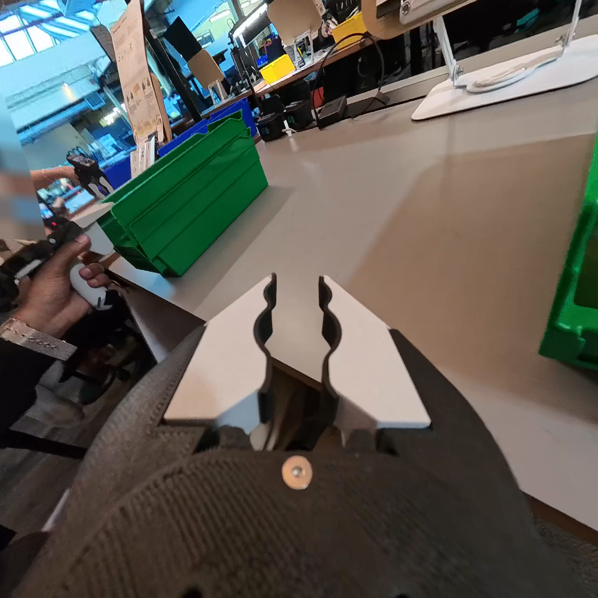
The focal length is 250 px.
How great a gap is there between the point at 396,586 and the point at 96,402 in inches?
76.76

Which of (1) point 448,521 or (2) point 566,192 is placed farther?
(2) point 566,192

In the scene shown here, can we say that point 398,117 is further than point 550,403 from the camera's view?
Yes

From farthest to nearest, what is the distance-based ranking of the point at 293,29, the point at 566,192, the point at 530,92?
the point at 293,29
the point at 530,92
the point at 566,192

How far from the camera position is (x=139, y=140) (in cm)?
116.4

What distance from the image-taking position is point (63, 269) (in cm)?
34.0

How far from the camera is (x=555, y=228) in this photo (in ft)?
0.64

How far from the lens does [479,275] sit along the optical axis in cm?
19.6

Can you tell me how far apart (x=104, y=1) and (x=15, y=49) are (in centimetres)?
166.4

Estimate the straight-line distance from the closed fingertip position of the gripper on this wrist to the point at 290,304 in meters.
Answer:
0.11

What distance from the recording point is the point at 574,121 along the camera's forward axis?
0.27 m

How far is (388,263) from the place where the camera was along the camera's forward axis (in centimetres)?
24.3

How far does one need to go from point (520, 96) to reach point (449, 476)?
19.71 inches

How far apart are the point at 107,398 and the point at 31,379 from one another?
1407 millimetres

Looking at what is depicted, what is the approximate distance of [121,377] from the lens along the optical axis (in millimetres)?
1442

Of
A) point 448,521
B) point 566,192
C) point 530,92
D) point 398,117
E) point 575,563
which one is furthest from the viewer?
point 398,117

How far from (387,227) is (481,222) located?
0.09 meters

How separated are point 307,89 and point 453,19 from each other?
1509 mm

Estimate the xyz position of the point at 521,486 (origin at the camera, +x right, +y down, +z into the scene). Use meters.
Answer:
(0.104, 0.088, 0.117)

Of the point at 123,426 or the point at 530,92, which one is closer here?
the point at 123,426

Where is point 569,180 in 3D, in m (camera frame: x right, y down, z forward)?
(0.238, -0.105, 0.221)

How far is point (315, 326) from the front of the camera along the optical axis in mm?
229

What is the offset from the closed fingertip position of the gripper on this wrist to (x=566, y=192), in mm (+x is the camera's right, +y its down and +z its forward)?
(228, -76, 61)

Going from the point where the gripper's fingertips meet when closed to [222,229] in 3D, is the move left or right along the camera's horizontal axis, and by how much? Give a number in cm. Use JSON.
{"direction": "left", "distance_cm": 13.8}

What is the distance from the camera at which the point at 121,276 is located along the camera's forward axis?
1.698 ft

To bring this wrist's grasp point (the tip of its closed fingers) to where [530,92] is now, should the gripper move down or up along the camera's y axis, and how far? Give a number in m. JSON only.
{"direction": "up", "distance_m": 0.260}

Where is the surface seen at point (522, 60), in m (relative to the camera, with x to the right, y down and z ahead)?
(0.357, -0.381, 0.401)
